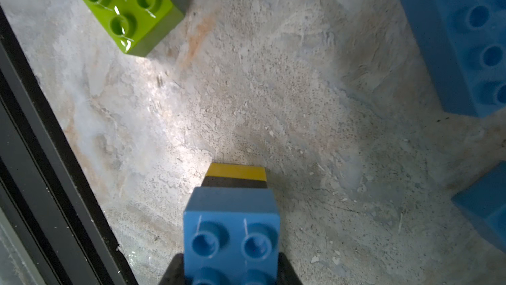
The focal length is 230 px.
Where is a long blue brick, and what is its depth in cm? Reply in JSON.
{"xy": [232, 221], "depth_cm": 8.1}
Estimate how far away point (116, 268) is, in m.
0.156
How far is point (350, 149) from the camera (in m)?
0.125
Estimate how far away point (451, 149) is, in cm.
12.2
